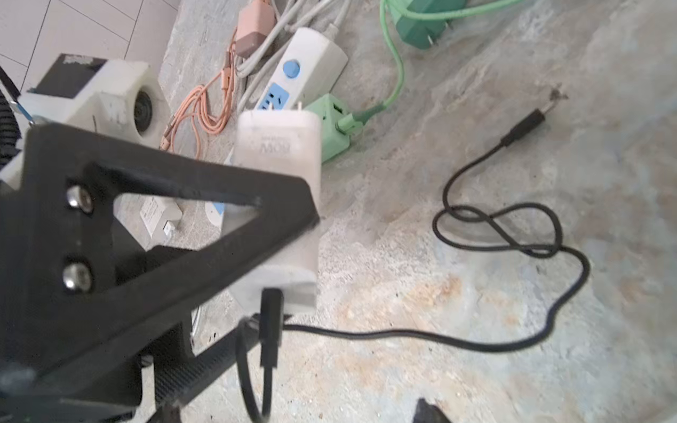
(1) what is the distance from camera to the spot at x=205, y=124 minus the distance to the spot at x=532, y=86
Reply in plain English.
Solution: By about 8.9 inches.
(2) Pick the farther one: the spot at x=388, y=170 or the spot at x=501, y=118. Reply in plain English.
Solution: It would be the spot at x=388, y=170.
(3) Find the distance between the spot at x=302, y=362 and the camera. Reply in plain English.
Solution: Estimated at 11.0 inches.
